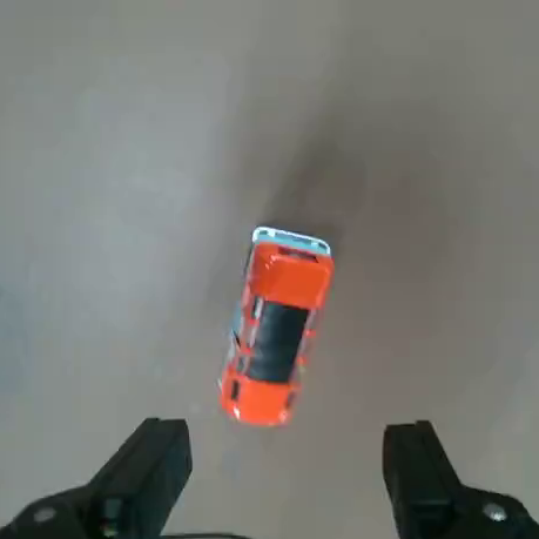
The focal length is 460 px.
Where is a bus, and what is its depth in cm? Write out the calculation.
Position in the image: (276, 327)
Opposite edges: (256, 424), (297, 233)
Apparent size = √((297 − 256)² + (424 − 233)²) = 195 px
Real size ≈ 12.2 cm
Distance = focal length × real size / apparent size = 460 × 12.2 / 195 = 28.8 cm
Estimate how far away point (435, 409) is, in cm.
36.0
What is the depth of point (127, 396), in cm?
31.6
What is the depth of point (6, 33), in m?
0.244
